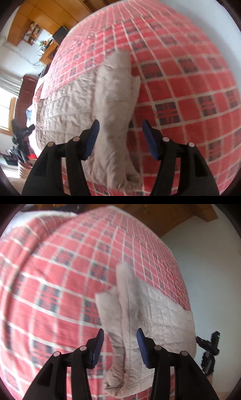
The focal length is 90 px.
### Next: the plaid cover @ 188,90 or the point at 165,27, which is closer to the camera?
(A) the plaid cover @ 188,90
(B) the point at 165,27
(A) the plaid cover @ 188,90

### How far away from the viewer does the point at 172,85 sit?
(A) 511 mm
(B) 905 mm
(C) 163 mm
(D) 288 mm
(C) 163 mm

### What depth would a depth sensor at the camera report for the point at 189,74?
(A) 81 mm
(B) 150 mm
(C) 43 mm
(B) 150 mm

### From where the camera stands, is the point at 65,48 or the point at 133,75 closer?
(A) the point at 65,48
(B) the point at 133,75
(B) the point at 133,75

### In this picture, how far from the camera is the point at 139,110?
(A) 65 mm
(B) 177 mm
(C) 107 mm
(B) 177 mm

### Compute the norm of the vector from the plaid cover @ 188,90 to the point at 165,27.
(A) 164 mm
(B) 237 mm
(B) 237 mm

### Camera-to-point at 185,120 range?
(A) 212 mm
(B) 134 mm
(B) 134 mm

